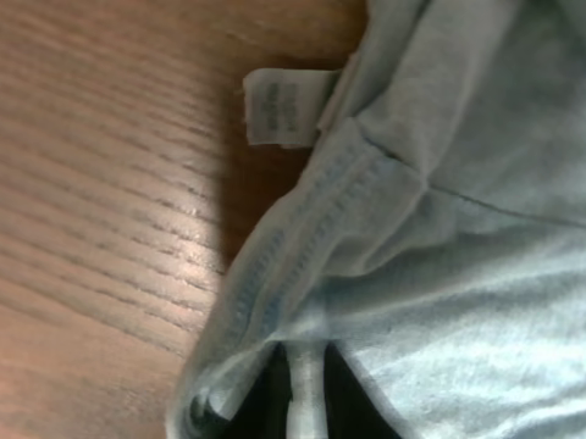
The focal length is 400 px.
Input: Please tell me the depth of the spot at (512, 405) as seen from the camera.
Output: 11.7 centimetres.
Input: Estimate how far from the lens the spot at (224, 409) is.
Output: 12.2 centimetres.
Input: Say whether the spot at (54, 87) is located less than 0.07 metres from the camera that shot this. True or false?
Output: False.
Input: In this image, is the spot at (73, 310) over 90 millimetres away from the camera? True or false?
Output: True.
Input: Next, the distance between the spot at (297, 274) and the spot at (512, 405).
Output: 7.9 centimetres.
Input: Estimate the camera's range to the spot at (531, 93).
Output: 9.0 centimetres.
